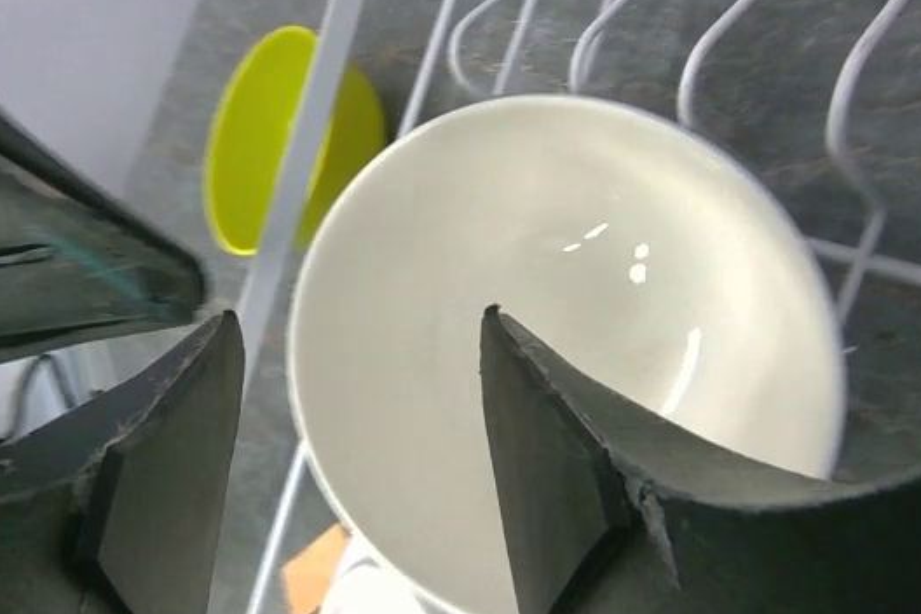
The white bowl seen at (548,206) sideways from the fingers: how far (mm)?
Right 45 millimeters
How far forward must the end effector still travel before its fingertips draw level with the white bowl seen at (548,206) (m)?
Approx. 0.040 meters
